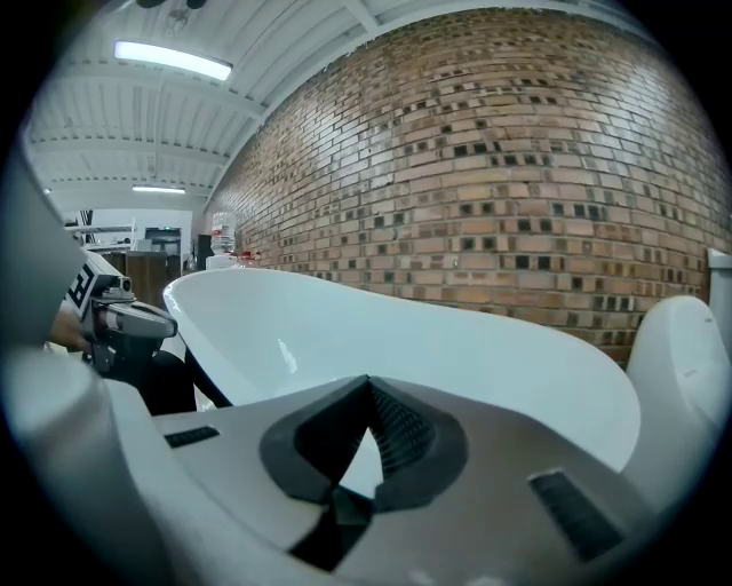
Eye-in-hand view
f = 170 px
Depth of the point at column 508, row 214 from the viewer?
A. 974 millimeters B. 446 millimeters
B
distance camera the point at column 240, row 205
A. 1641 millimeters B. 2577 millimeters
A
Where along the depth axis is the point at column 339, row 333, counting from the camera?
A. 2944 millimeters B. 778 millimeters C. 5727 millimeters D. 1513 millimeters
B
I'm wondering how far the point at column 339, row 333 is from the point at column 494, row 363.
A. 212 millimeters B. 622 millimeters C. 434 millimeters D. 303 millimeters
B
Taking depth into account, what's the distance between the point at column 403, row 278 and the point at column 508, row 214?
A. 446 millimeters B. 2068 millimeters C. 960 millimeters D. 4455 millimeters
A
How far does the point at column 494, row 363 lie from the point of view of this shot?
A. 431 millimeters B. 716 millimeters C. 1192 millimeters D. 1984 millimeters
A
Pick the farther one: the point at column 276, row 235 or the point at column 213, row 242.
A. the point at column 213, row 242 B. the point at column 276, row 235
A
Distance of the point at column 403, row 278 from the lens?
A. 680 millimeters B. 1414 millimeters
A
